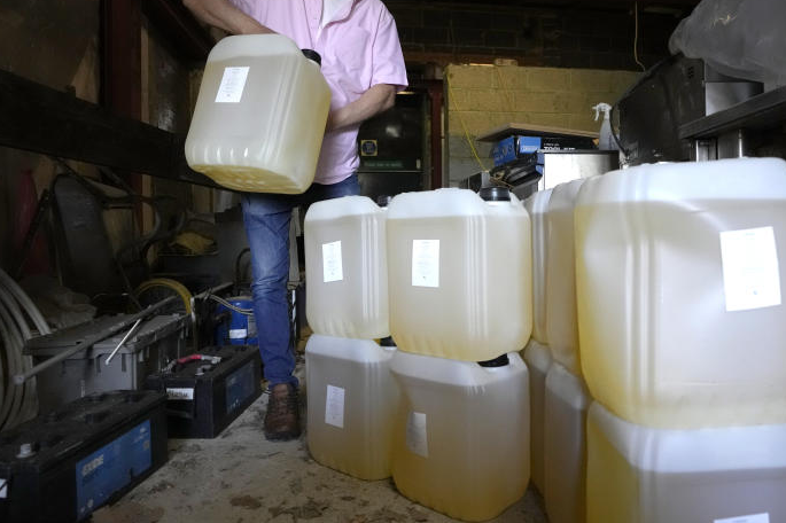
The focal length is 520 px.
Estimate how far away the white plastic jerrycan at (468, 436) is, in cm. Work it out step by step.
Endpoints: (460, 361), (460, 520)
Actual span ≈ 34.0 cm
Span in the image = 520 − 361 = 159 px
Depth = focal length × actual span ÷ span in the image = 520 × 34.0 ÷ 159 = 111.2 cm
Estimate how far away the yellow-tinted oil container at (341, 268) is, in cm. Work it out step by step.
Endpoints: (345, 196), (348, 339)
Actual span ≈ 35.7 cm
Span in the image = √((348 − 345)² + (339 − 196)²) = 143 px
Depth = focal length × actual span ÷ span in the image = 520 × 35.7 ÷ 143 = 129.8 cm
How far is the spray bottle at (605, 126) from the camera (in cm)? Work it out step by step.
Endpoints: (600, 102), (609, 150)
Actual span ≈ 26.2 cm
Span in the image = √((609 − 600)² + (150 − 102)²) = 49 px
Depth = focal length × actual span ÷ span in the image = 520 × 26.2 ÷ 49 = 278.0 cm
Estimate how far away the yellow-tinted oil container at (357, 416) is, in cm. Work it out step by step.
Endpoints: (351, 339), (351, 476)
Actual span ≈ 34.5 cm
Span in the image = 476 − 339 = 137 px
Depth = focal length × actual span ÷ span in the image = 520 × 34.5 ÷ 137 = 130.9 cm
